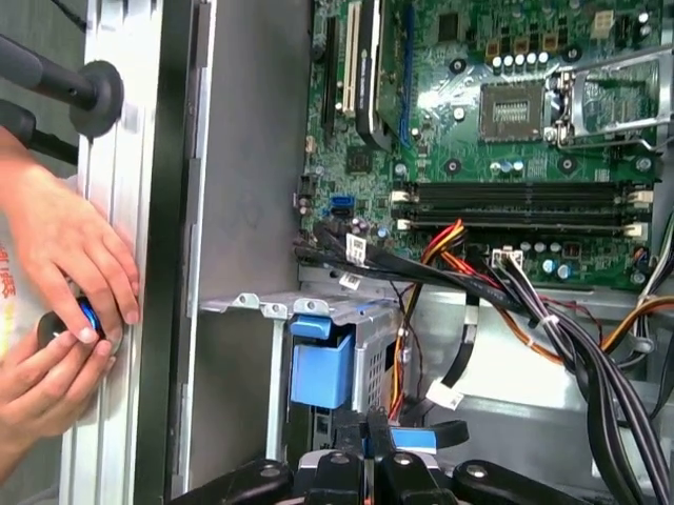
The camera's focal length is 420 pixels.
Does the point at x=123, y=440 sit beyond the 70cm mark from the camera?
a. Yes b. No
b. No

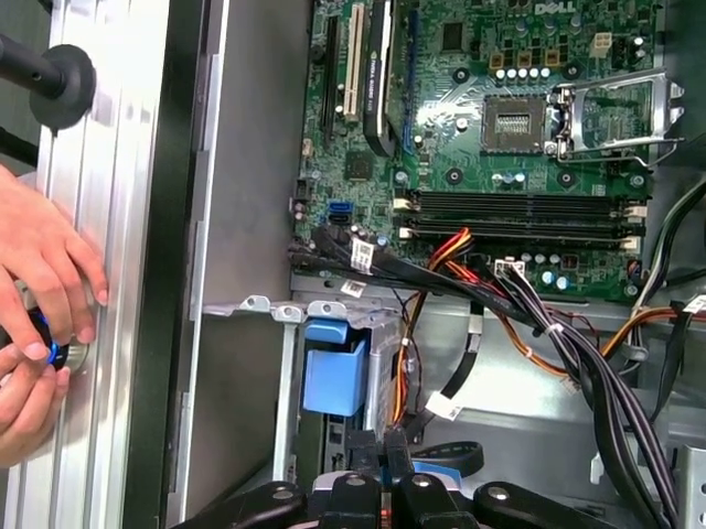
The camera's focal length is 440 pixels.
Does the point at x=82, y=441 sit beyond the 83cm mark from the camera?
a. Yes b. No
b. No

